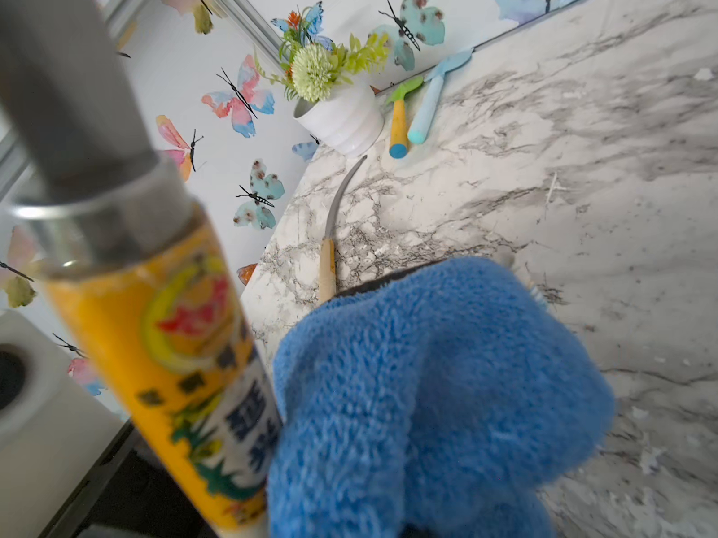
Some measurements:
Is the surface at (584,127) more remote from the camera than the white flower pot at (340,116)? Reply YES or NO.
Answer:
NO
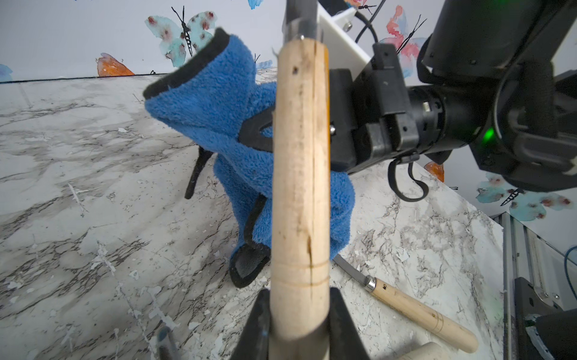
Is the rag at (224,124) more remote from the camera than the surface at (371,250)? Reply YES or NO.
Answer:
NO
